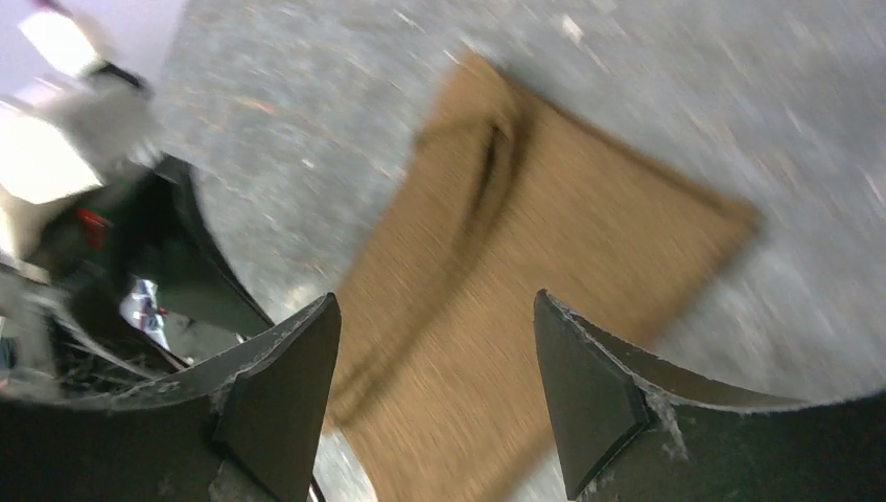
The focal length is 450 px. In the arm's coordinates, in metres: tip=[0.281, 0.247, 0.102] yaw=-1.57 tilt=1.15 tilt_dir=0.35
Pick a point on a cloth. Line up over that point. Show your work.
Cloth: at (533, 208)
Spot straight below the gripper: (551, 308)
Gap right in the image ≈ -0.003 m
Gap up in the image ≈ 0.049 m
Image right, in the arm's axes = (cos(yaw), sin(yaw)) = (cos(-1.57), sin(-1.57)) = (0.001, -1.000)
Image up, in the arm's axes = (-sin(yaw), cos(yaw)) = (1.000, 0.001)
Move = gap right × image right + gap up × image up = -0.003 × (0.001, -1.000) + 0.049 × (1.000, 0.001) = (0.049, 0.003) m
Goal = tip + move = (0.281, 0.247) + (0.049, 0.003) = (0.330, 0.250) m
Distance to move = √(0.049² + 0.003²) = 0.049 m
Lined up before moving (within 0.02 m)? 0.049 ≥ 0.02, so no
